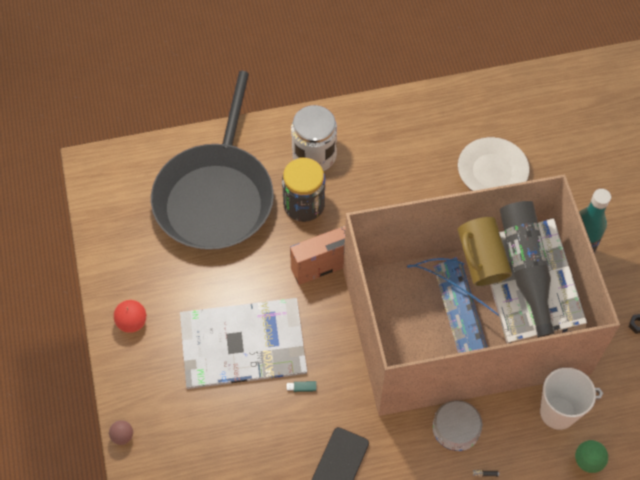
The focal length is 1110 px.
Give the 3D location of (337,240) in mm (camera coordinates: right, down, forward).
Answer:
(32, 1, 2054)

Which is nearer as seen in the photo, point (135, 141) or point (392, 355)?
point (392, 355)

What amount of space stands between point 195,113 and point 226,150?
126.0 cm

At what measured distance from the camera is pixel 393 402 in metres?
1.941

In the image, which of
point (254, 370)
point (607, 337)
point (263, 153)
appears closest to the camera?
point (607, 337)

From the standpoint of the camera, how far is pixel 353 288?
2023mm

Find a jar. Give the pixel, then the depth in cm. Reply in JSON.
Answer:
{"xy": [314, 135], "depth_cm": 213.6}

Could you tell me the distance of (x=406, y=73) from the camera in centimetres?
352.0

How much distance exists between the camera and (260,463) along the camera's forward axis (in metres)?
1.946

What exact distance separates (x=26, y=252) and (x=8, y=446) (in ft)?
1.911

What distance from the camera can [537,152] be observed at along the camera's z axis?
2261 mm

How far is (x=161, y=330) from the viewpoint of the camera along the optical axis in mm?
2068

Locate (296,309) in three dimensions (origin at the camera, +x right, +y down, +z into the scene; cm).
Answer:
(-4.4, 13.1, 207.9)

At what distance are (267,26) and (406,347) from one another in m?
1.830

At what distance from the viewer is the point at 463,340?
2013 mm

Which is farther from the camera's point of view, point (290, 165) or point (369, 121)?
point (369, 121)

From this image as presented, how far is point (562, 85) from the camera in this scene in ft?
7.684

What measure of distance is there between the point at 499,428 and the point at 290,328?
42.2 cm
